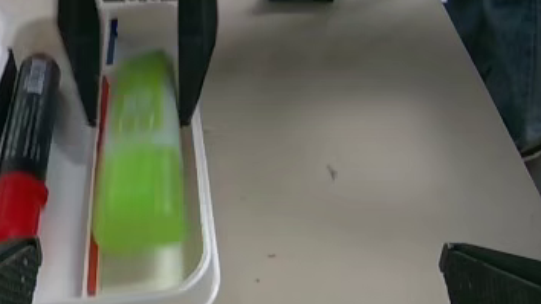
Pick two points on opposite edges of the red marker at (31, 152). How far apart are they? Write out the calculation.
Real size: about 1.7 cm
Edge pixels: (3, 146), (48, 156)
Size in pixels = sqrt((48 - 3)^2 + (156 - 146)^2) = 46 px
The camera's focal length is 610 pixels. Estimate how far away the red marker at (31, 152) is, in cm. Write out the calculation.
Depth = focal length * real size / size in pixels = 610 * 1.7 / 46 = 22.5 cm
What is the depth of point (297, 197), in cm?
23.6
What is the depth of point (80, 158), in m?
0.258
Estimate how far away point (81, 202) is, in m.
0.237
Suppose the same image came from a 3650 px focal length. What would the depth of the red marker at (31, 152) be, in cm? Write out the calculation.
Depth = focal length * real size / size in pixels = 3650 * 1.7 / 46 = 134.9 cm
